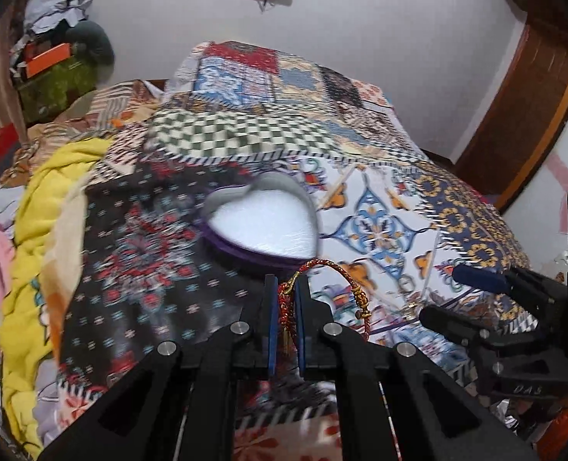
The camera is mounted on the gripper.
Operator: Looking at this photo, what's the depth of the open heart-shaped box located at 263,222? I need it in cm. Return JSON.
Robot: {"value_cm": 19.6}
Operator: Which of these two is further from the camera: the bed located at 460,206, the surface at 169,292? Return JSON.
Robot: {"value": "bed located at 460,206"}
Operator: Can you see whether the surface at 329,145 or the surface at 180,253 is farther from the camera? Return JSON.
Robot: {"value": "surface at 329,145"}
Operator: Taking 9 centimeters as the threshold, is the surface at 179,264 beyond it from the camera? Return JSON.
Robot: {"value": true}
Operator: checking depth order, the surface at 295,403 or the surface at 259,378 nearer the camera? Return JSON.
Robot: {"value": "surface at 259,378"}
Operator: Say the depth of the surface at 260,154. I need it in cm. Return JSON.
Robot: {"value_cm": 26.6}
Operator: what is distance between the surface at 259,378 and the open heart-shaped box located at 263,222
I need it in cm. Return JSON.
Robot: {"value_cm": 14.0}
